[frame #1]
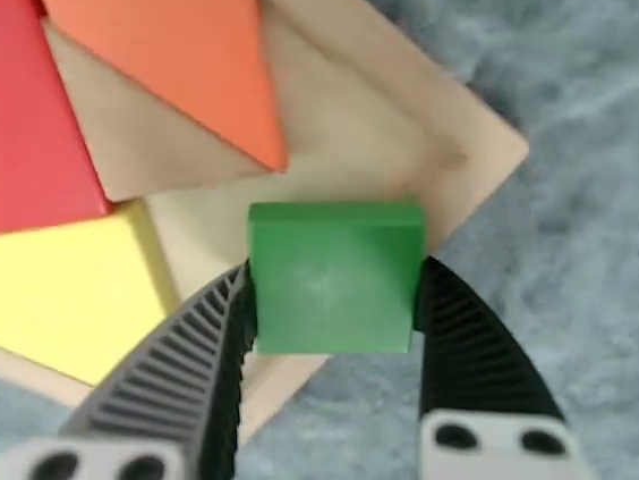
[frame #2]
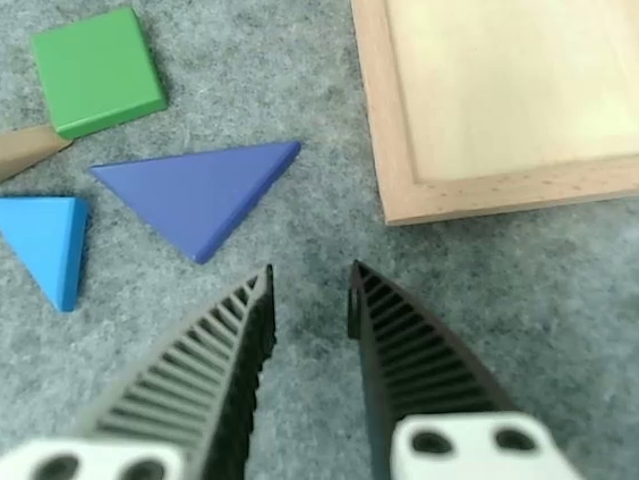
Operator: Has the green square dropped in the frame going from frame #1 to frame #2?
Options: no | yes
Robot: no
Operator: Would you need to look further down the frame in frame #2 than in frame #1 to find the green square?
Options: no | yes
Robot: no
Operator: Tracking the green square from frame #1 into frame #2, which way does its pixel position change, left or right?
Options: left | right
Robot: left
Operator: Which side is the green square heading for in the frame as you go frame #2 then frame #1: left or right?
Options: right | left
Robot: right
